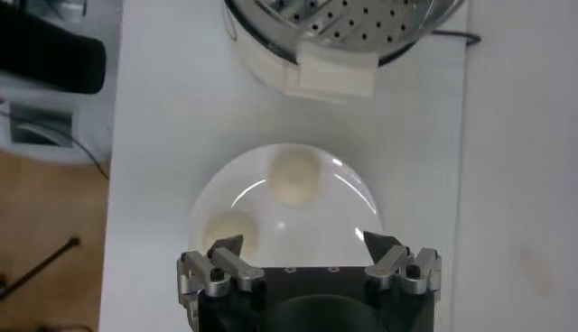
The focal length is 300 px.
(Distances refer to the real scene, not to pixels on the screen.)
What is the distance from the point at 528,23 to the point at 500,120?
0.178m

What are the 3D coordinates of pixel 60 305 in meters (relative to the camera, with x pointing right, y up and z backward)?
(-0.866, -0.503, -1.107)

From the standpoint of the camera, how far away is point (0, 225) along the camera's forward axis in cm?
107.8

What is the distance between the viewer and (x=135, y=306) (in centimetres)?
46.2

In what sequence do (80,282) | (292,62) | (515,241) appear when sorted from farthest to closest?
(80,282)
(515,241)
(292,62)

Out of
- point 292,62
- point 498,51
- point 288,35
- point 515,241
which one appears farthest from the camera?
point 498,51

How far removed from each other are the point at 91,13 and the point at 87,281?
94.4 cm

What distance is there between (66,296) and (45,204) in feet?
1.166

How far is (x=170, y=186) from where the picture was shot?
46.8 centimetres

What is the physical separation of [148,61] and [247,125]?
0.181 metres

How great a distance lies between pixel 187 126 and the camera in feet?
1.547

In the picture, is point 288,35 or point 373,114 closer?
point 288,35

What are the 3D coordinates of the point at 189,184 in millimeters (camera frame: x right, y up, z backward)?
(-162, -20, -472)

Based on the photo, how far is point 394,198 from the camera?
1.715 feet

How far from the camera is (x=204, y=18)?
0.474 metres

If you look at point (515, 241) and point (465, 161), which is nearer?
point (515, 241)

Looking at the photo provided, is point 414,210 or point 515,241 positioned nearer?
point 515,241

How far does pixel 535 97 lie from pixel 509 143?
0.251 feet

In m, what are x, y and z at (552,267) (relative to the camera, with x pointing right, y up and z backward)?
(0.335, -0.123, -0.378)

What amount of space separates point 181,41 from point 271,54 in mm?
202

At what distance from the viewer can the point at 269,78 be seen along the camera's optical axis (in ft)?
1.404

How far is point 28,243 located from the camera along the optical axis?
1.091 metres

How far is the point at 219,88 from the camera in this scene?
47.8cm
